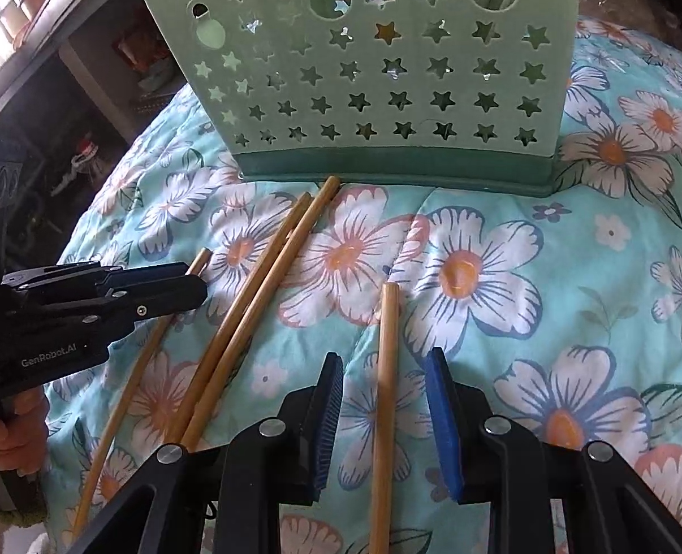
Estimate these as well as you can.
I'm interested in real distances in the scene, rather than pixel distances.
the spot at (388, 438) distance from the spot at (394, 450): 0.006 m
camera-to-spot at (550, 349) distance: 0.109 m
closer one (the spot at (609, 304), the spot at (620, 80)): The spot at (609, 304)
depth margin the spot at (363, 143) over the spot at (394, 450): 0.048 m
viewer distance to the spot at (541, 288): 0.120 m
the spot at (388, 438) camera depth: 0.116 m
